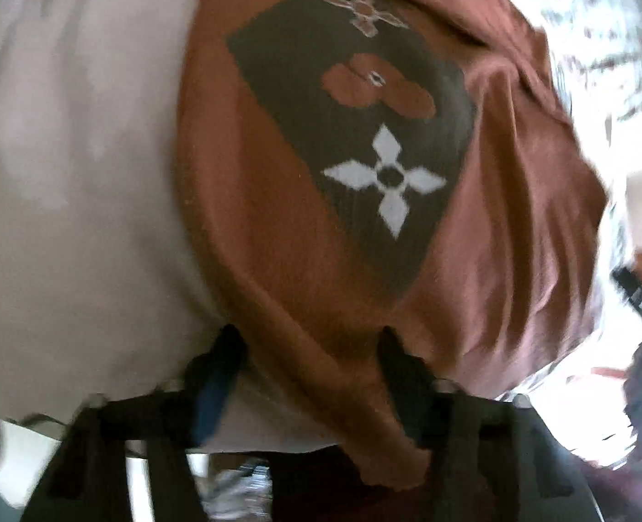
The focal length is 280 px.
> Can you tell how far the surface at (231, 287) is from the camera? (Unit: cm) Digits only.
10.5
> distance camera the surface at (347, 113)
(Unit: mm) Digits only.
123
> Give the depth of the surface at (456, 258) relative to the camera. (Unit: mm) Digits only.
144
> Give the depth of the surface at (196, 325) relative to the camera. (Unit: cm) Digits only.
10.7
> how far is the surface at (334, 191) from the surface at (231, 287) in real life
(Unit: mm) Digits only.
60
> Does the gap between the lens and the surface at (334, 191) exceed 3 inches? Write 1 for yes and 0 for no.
1
